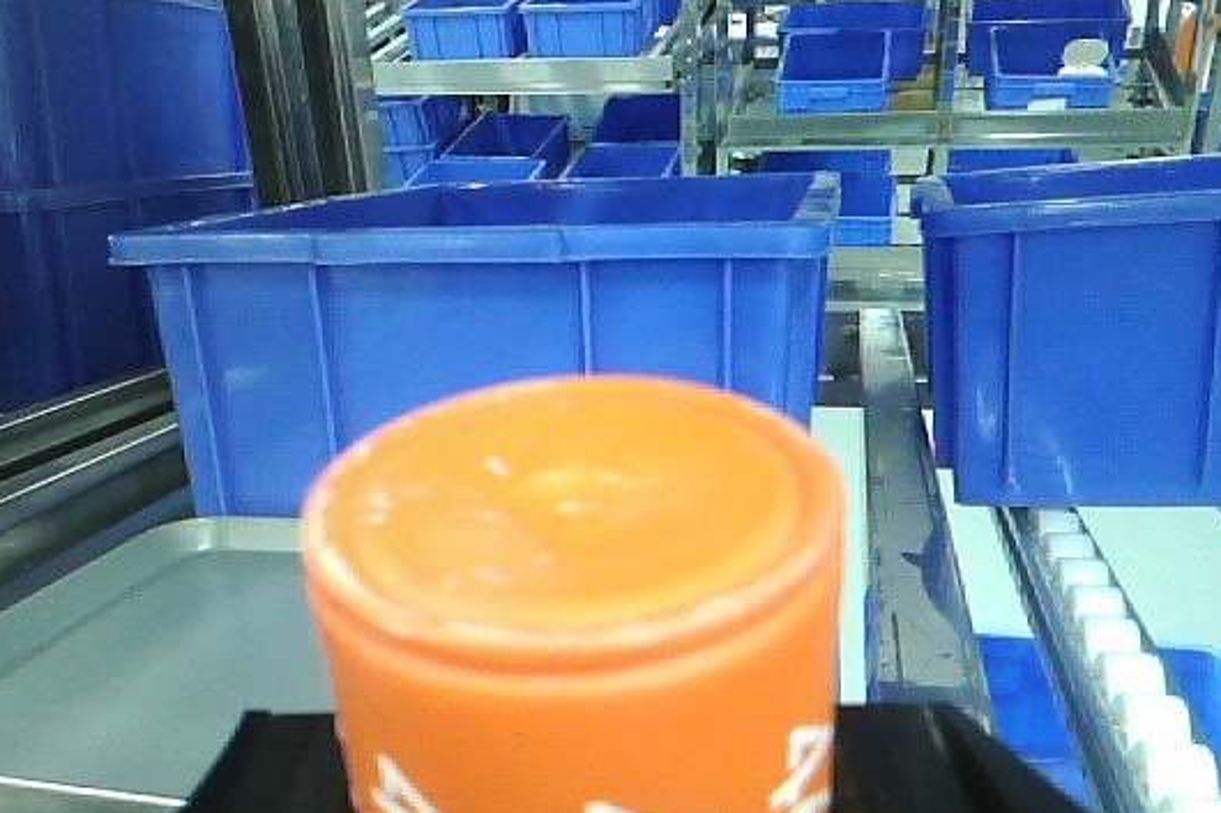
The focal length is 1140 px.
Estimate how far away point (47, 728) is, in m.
0.44
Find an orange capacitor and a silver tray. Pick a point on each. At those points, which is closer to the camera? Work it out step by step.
Orange capacitor: at (581, 627), depth ≈ 7.7 cm
Silver tray: at (79, 650), depth ≈ 50.2 cm
Comparison: 7.7 < 50.2
Answer: orange capacitor
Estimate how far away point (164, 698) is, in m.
0.46
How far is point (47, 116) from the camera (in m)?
0.88
